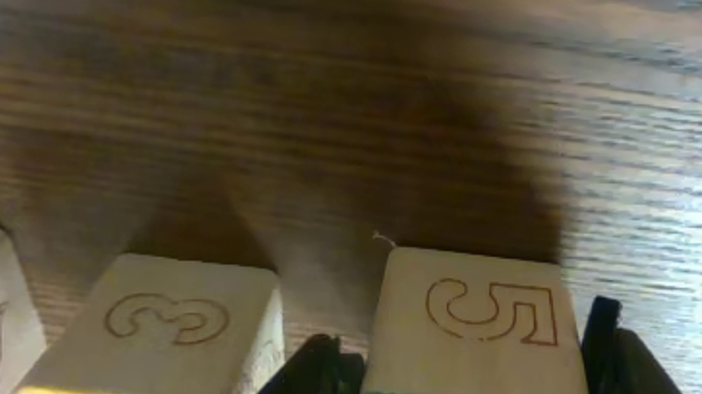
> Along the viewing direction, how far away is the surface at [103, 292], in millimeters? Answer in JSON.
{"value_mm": 111}
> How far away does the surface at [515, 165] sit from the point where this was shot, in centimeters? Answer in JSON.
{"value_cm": 10}
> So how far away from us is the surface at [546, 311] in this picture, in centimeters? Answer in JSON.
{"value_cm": 9}
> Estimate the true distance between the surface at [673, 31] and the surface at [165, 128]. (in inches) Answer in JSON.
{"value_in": 3}
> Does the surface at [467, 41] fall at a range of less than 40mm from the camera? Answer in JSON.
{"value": false}
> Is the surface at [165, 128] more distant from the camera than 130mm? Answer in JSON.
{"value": false}
